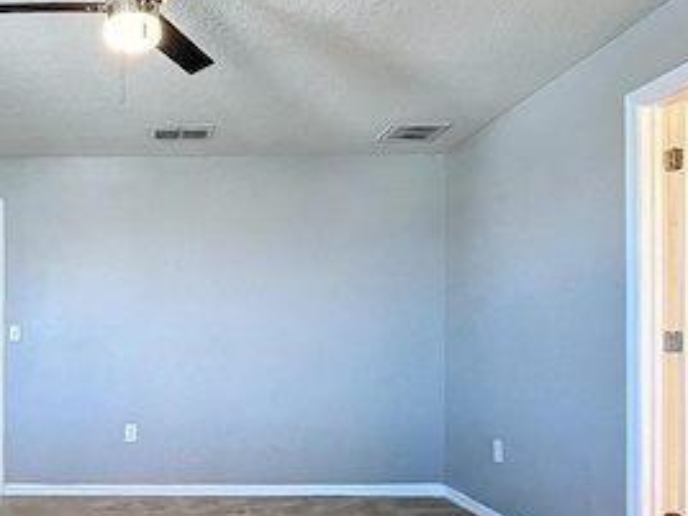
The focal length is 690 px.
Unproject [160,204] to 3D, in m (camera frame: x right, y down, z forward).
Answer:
(-1.27, -0.37, 4.62)

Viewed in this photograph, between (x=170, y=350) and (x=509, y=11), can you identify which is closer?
(x=509, y=11)

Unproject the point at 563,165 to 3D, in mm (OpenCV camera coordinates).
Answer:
(958, -402, 3702)

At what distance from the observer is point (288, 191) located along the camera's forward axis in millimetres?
4858

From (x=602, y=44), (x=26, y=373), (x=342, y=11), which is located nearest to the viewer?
(x=342, y=11)

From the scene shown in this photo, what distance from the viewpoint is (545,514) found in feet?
11.9

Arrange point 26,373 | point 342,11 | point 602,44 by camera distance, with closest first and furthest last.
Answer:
1. point 342,11
2. point 602,44
3. point 26,373

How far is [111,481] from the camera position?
433cm

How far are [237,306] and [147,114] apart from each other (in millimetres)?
1485

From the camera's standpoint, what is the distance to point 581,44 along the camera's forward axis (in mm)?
3382

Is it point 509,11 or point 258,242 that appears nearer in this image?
point 509,11

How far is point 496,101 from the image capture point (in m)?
4.05

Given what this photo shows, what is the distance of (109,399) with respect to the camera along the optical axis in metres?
4.39

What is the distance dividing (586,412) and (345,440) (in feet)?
5.90

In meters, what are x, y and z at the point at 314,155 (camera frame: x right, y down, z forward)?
(-0.25, -0.67, 4.88)

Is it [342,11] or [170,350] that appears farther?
[170,350]

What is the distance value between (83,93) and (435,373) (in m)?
2.94

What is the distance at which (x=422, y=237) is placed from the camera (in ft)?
16.5

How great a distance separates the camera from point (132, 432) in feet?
14.5

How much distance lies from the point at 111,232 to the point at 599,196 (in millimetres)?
2837

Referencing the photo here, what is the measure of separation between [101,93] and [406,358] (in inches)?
106

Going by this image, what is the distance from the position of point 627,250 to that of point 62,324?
10.6 ft

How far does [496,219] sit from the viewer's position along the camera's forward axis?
433 cm
